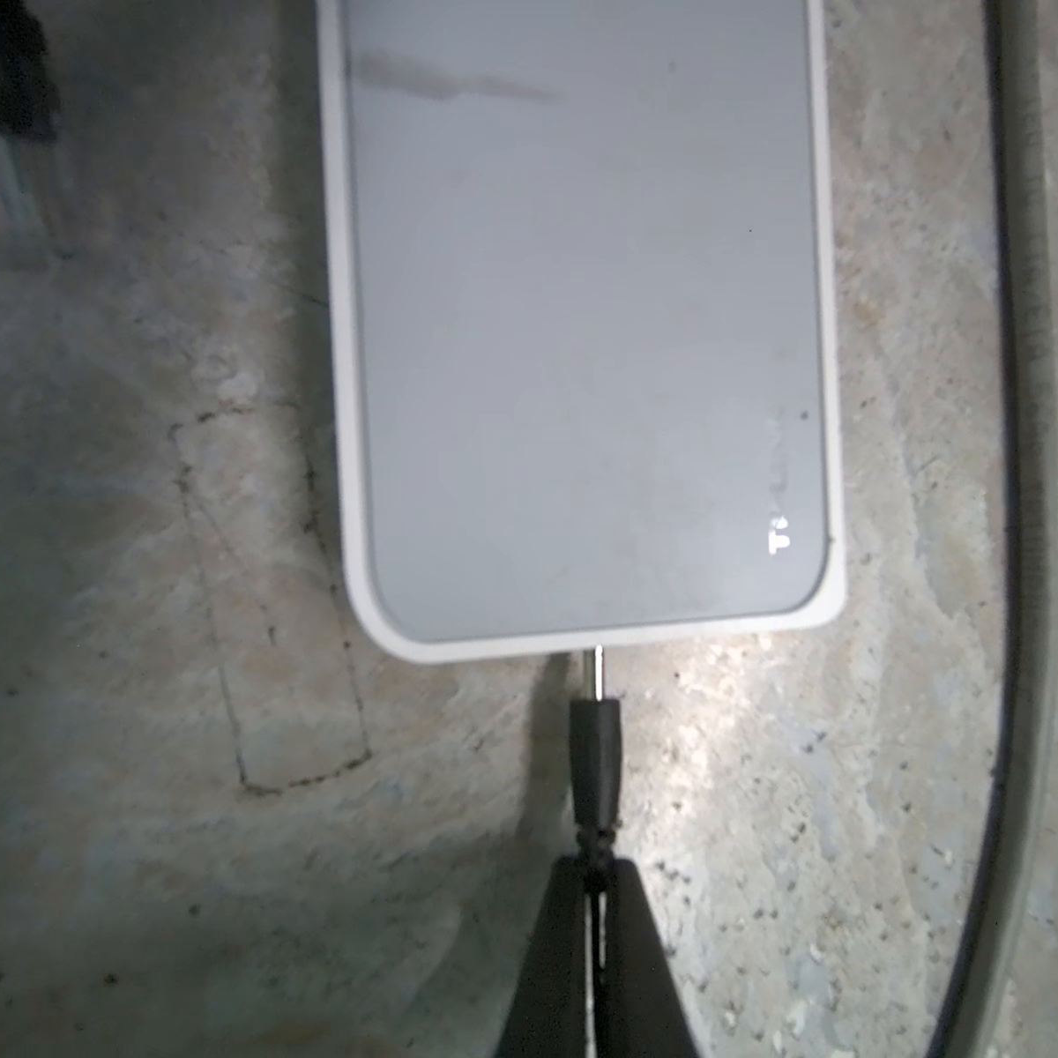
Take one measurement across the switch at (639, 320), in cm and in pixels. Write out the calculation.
Real size ≈ 7.5 cm
Edge pixels: (331, 333), (834, 313)
Size in pixels = sqrt((834 - 331)^2 + (333 - 313)^2) = 503 px
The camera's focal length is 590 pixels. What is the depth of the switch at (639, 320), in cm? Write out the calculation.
Distance from the camera = focal length * real size / size in pixels = 590 * 7.5 / 503 = 8.8 cm
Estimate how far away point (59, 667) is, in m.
0.09
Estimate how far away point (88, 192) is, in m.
0.09
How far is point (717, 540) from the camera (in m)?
0.09
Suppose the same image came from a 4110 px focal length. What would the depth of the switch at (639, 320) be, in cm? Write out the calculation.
Distance from the camera = focal length * real size / size in pixels = 4110 * 7.5 / 503 = 61.3 cm
